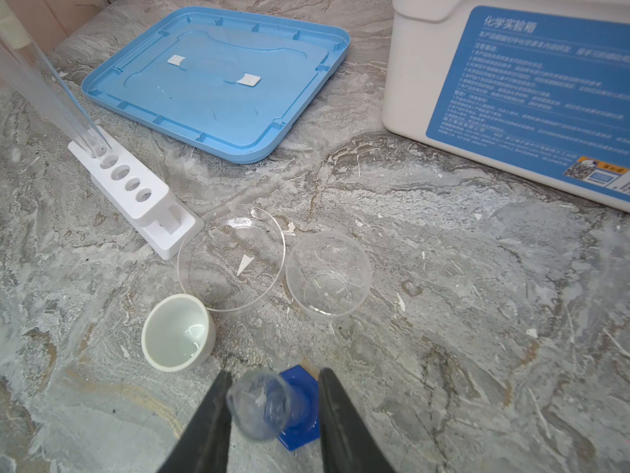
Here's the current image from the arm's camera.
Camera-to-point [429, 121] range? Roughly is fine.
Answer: ~251 mm
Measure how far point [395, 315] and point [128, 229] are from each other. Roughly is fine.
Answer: ~250 mm
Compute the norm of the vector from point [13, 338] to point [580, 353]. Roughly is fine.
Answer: ~416 mm
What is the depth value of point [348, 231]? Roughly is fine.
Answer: ~237 mm
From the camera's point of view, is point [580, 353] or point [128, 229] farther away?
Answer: point [128, 229]
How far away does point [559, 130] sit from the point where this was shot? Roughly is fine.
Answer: ~209 mm
